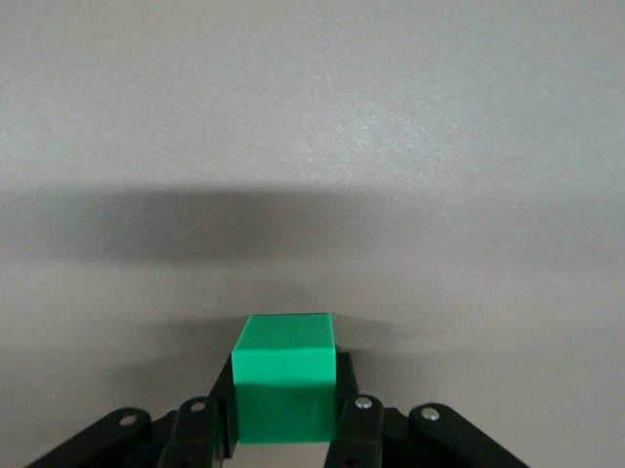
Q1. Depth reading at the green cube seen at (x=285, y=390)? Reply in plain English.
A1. The range from the camera to the green cube seen at (x=285, y=390) is 12.1 cm.

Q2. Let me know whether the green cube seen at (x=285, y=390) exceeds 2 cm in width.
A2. Yep

